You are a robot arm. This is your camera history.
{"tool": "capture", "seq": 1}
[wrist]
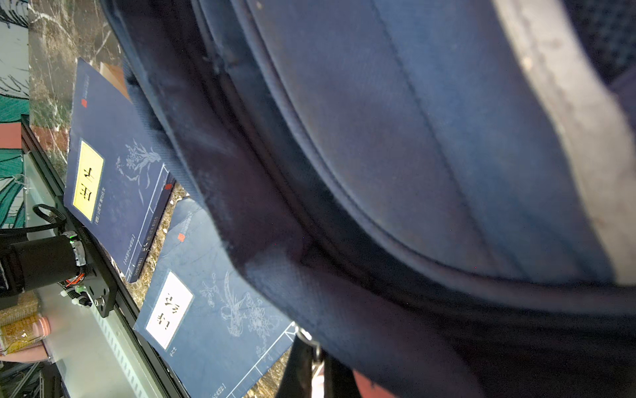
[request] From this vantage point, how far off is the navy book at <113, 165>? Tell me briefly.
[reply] The camera is 23.1 centimeters from the navy book at <113, 165>.
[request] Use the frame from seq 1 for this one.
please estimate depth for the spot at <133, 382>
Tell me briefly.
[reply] Roughly 31.9 centimeters from the viewpoint.
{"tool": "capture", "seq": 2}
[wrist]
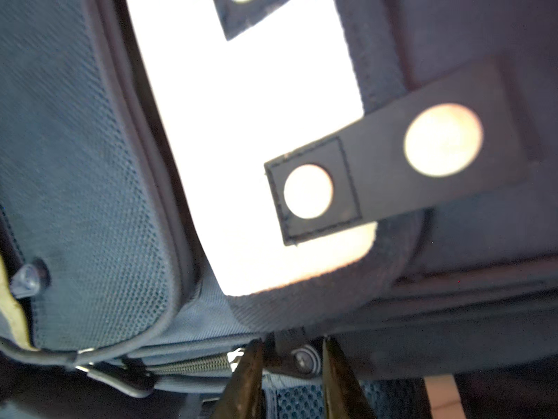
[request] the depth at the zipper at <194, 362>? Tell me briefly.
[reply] Somewhere near 10.7 centimeters.
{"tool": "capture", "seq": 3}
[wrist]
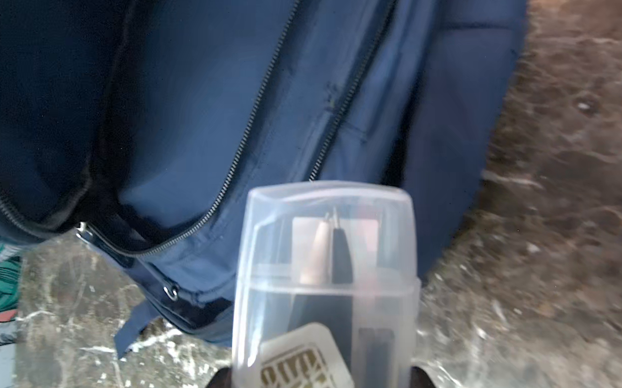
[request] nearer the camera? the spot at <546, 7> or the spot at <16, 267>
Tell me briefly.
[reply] It's the spot at <546, 7>.
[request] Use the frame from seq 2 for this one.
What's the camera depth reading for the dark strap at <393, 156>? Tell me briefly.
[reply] Maybe 5.7 centimeters.
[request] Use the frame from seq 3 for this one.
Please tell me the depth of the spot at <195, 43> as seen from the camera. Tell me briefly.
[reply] 17.6 centimeters.
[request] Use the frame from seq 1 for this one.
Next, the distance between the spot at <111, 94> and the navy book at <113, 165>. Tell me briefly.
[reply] ~6.6 centimeters
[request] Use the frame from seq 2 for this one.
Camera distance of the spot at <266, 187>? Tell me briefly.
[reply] Somewhere near 7.1 centimeters.
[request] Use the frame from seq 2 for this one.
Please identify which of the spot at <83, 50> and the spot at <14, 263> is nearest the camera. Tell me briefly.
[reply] The nearer one is the spot at <83, 50>.
